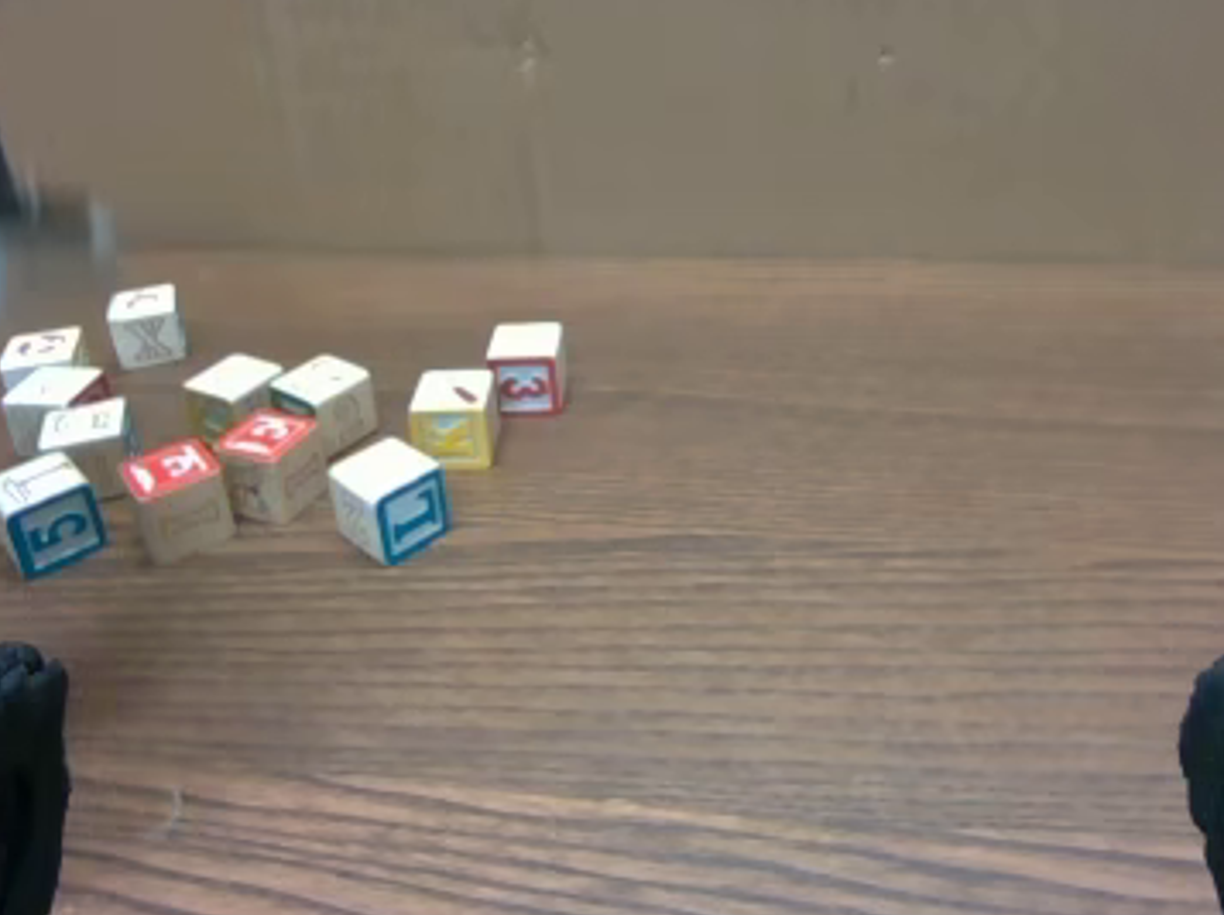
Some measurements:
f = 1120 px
Cropping steadily from the left border, which object starts losing pixels first: the line-drawing cube seen at (142, 306) or the yellow-faced cube seen at (454, 395)?
The line-drawing cube

Does dragging the lettered cube seen at (272, 443) rightward take it away from the middle of the image?
No

Horizontally speaking, is the line-drawing cube seen at (142, 306) between the yellow-faced cube seen at (454, 395) and the right edge of the image?
No

Moving your eyes downward from the top of the picture, which do you hit first: the line-drawing cube seen at (142, 306) or the animal cube seen at (385, 481)?
The line-drawing cube

